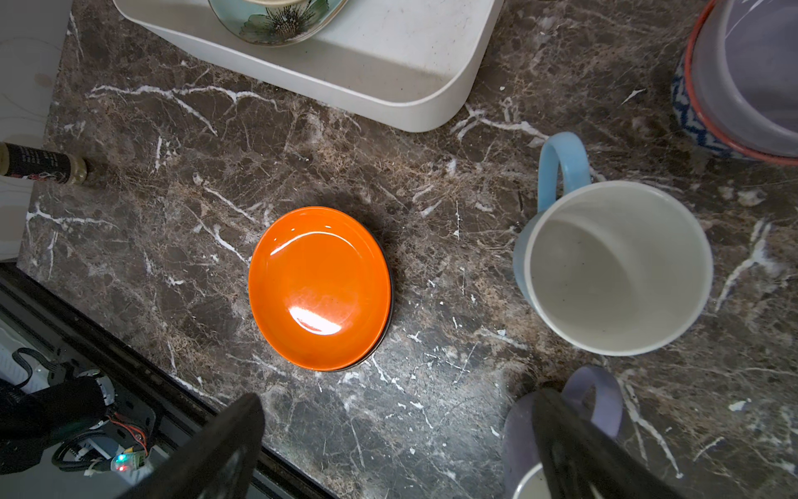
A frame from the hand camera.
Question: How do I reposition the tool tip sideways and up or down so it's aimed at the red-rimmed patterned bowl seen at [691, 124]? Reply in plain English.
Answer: To aim the arm at the red-rimmed patterned bowl, jog it 192 millimetres to the right and 72 millimetres up.

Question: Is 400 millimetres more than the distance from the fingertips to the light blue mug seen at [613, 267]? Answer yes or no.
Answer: yes

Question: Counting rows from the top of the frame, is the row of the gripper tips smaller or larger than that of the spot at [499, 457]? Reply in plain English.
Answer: The row number is smaller for the gripper tips.

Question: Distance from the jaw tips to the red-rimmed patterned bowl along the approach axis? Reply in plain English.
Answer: Measured along the approach axis, the fingertips are short of the red-rimmed patterned bowl by 132 millimetres.

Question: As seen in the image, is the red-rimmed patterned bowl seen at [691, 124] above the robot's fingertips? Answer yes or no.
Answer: Yes.

